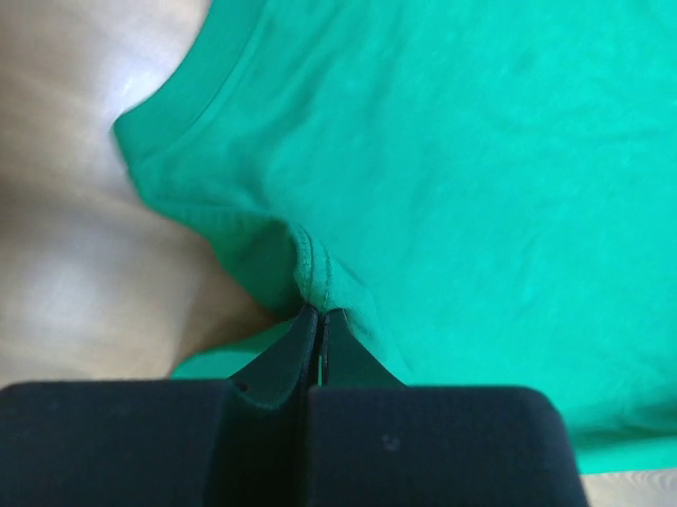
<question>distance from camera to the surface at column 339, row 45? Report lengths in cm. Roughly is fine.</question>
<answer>21 centimetres</answer>
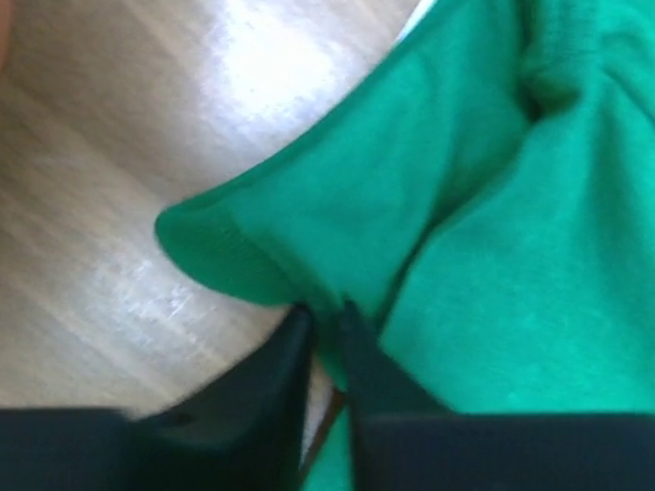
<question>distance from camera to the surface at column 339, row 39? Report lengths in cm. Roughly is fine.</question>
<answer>15 centimetres</answer>
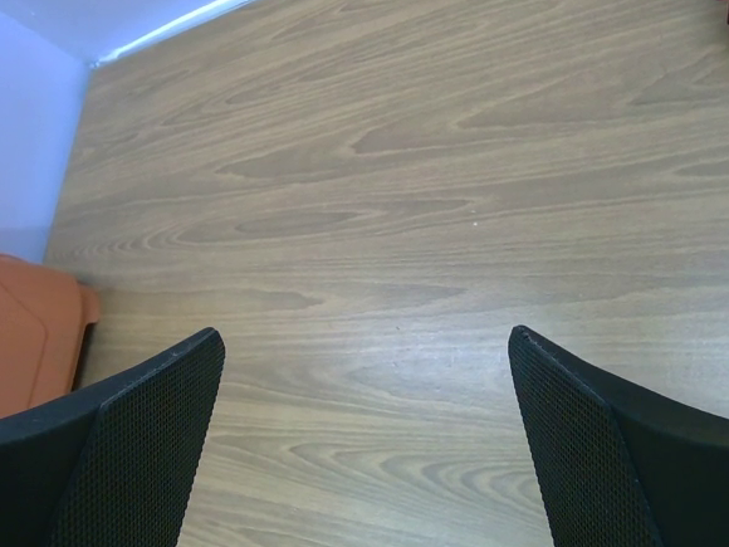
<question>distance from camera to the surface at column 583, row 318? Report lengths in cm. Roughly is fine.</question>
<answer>33 centimetres</answer>
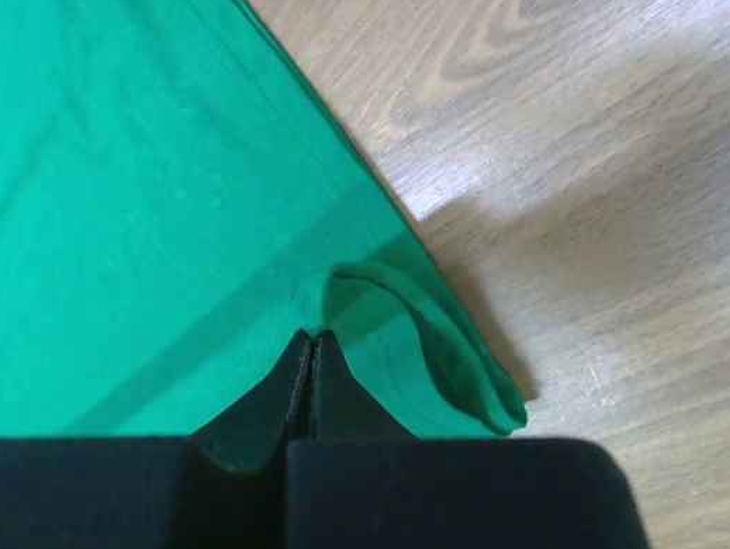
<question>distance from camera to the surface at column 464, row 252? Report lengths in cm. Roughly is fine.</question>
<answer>19 centimetres</answer>
